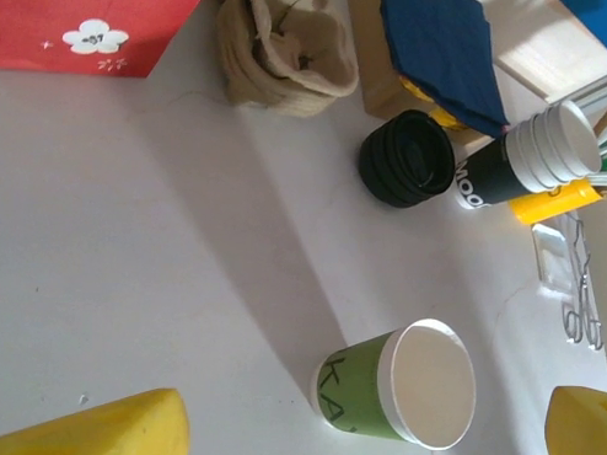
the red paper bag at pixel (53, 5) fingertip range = 29.1 cm
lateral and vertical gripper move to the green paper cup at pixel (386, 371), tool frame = Right by 1.5 cm, then down by 14.6 cm
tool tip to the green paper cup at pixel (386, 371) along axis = 17.6 cm
